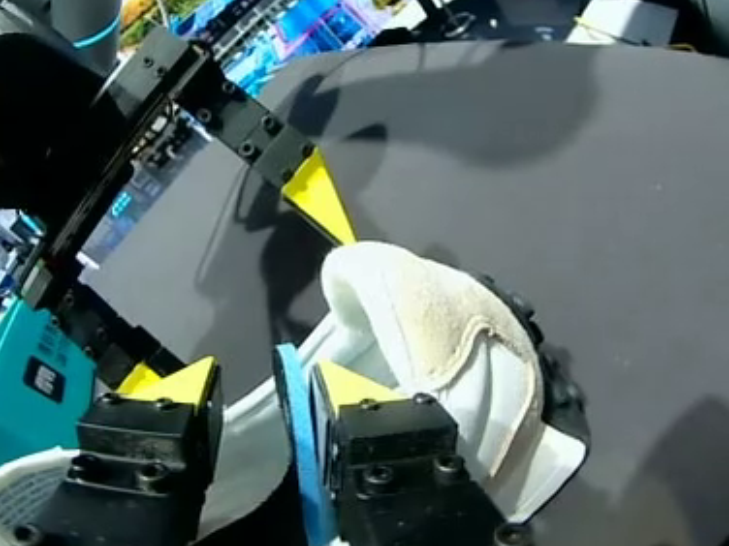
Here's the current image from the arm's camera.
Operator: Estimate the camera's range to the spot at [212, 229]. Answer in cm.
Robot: It's about 50.4 cm away.
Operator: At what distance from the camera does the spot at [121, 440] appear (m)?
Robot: Estimated at 0.066 m.
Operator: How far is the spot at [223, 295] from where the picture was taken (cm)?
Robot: That's 38.5 cm.
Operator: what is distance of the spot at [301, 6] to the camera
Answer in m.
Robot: 2.150 m, roughly.
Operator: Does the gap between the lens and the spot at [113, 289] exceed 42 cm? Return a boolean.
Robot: True
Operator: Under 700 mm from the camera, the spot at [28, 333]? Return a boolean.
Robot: True
